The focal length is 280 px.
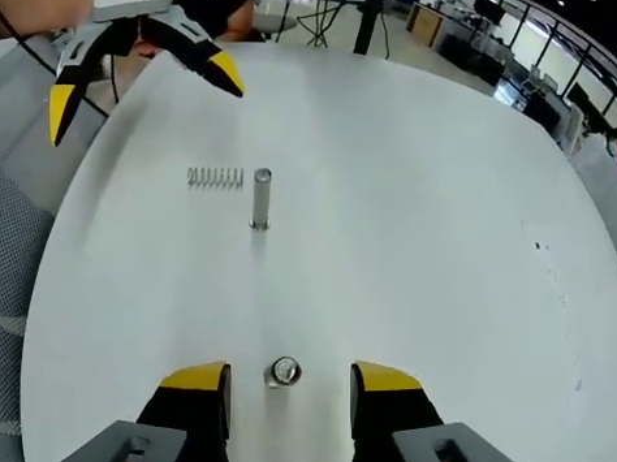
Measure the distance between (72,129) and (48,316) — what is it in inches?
9.12

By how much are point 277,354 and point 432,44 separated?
5.223m

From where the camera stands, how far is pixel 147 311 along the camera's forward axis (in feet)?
0.541

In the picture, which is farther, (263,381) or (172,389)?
(263,381)

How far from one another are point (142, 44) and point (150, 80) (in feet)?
0.572

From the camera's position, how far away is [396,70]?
0.511 meters

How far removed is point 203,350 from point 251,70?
0.409 metres

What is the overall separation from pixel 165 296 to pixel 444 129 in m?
0.449

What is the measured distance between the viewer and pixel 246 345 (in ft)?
0.552

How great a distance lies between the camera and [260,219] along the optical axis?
21.2 cm

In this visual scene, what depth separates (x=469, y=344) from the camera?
0.197 metres

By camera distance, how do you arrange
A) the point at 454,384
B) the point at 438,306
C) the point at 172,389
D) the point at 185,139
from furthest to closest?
the point at 185,139 > the point at 438,306 > the point at 454,384 > the point at 172,389

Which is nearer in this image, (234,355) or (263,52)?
(234,355)

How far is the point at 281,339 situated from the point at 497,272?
9.47 inches

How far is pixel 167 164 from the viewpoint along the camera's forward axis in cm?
24.4

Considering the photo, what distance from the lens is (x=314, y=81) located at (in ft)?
1.294

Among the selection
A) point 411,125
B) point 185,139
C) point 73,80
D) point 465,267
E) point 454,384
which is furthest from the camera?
point 411,125

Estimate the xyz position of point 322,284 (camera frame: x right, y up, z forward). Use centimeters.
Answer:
(1.1, -4.0, 20.4)

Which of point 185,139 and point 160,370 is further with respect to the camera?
point 185,139

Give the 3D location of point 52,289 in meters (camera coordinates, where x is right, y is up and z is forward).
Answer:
(-0.210, -0.046, 0.150)

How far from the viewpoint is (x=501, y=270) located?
25.2 cm

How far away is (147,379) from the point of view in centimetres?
13.9

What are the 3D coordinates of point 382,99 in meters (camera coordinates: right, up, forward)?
(0.123, 0.213, 0.401)
